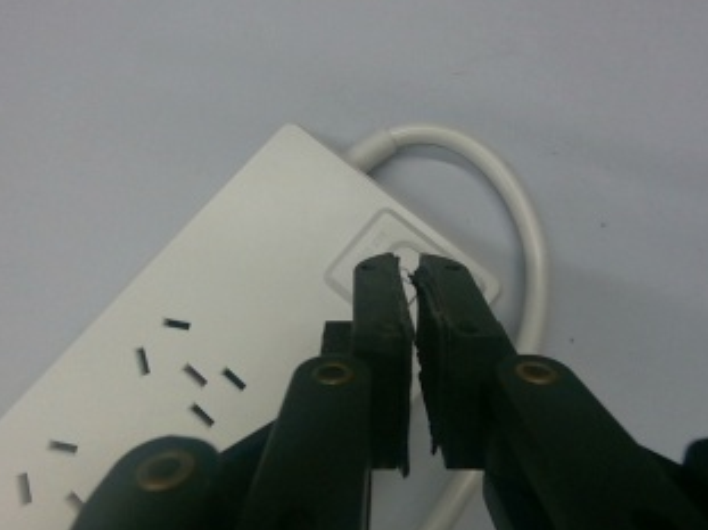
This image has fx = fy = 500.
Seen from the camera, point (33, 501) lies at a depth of 0.13 m.
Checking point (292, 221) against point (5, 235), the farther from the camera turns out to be point (5, 235).
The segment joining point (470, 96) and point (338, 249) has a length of 0.08 m.
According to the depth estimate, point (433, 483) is 0.15 m from the camera.
